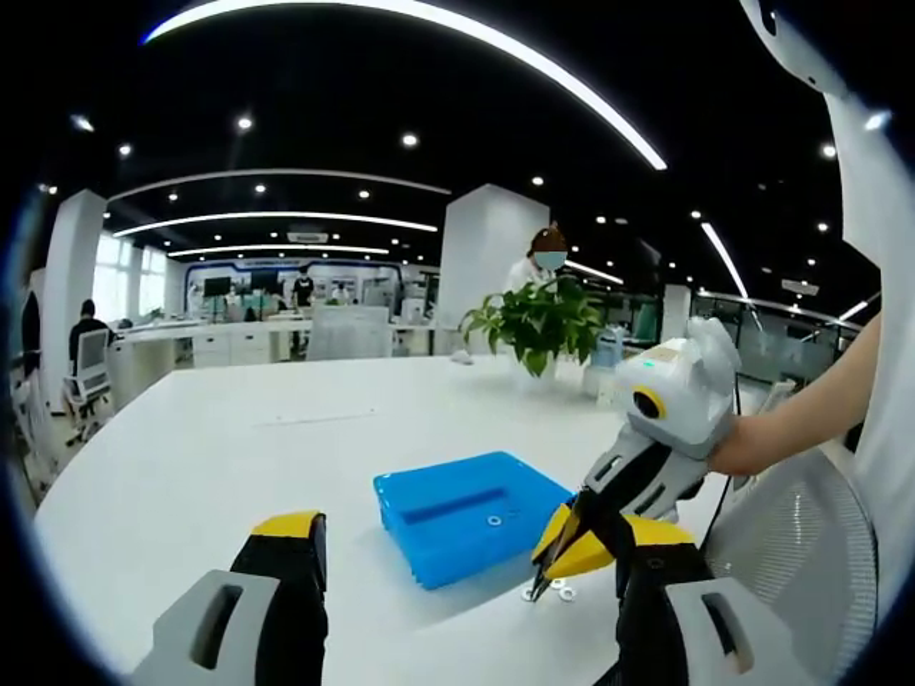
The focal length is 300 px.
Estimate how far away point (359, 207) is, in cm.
402.3
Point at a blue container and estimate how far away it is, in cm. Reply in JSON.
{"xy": [465, 515], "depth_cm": 30.8}
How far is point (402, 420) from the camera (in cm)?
57.1
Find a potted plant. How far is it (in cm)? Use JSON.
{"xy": [548, 320], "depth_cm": 74.4}
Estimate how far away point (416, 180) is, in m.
3.178
